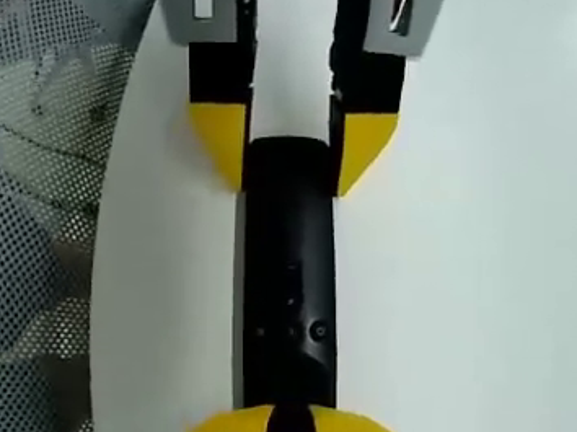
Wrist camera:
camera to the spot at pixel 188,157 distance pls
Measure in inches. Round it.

~6 in

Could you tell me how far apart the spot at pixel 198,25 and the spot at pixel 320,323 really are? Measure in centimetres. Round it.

~12 cm

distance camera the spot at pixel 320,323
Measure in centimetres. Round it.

~13 cm

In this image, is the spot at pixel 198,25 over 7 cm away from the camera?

yes

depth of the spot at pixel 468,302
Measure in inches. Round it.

~6 in

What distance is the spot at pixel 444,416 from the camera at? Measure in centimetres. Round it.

~13 cm

